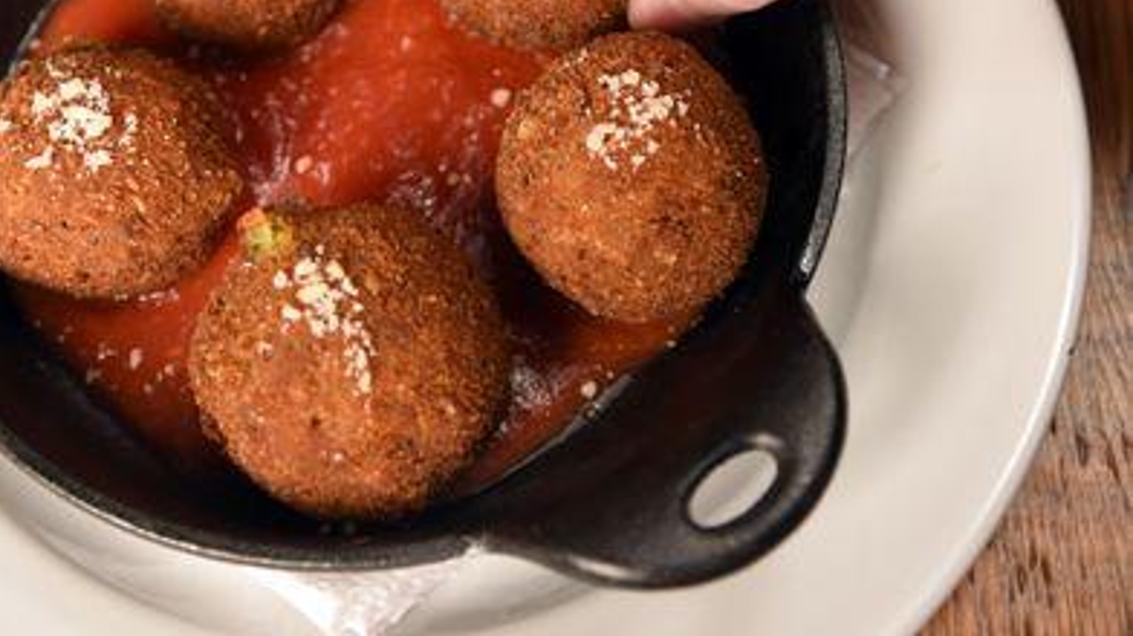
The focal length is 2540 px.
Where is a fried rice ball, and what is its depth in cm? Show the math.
Pixel: (351, 359)
Edge pixels: (261, 212), (432, 495)
Apparent span = sqrt((432 - 261)^2 + (495 - 212)^2) = 331 px
True span: about 4.9 cm
Distance from the camera = focal length * true span / apparent span = 2540 * 4.9 / 331 = 37.6 cm
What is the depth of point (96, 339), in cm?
41.7
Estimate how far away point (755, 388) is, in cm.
35.6
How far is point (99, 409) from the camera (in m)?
0.410
